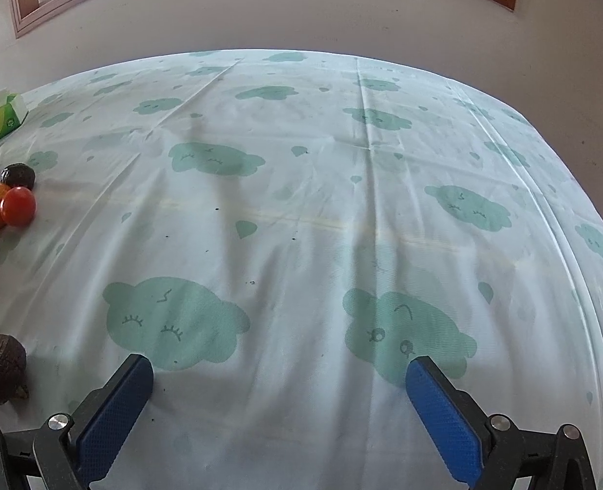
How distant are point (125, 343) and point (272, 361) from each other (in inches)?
2.57

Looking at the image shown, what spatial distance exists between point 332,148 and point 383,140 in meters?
0.051

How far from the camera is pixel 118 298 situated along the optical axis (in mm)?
124

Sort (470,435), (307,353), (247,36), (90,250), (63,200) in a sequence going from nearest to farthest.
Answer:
(470,435) → (307,353) → (90,250) → (63,200) → (247,36)

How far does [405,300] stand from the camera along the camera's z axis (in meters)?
0.134

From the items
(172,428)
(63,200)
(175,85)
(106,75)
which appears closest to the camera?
(172,428)

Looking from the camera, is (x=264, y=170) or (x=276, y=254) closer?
(x=276, y=254)

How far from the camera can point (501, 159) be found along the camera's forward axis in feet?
0.825

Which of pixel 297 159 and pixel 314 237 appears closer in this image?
pixel 314 237

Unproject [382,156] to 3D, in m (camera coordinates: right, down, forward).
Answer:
(0.063, -0.069, 0.219)

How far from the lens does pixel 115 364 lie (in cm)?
10.2

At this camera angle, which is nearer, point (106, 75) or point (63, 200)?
point (63, 200)

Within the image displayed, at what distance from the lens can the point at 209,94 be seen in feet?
0.966

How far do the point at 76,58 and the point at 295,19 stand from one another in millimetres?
709

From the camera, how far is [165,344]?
112mm

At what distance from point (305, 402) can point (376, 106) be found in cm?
29.0

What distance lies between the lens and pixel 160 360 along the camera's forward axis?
10.7 centimetres

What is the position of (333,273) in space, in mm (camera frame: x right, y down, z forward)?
(15, 13, 142)

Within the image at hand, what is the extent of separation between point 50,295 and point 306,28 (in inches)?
28.64

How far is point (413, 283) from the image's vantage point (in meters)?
0.142

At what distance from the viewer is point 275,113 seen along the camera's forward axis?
258 mm

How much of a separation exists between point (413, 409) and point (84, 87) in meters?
0.630

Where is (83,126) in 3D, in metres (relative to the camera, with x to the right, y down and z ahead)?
(-0.246, -0.145, 0.259)
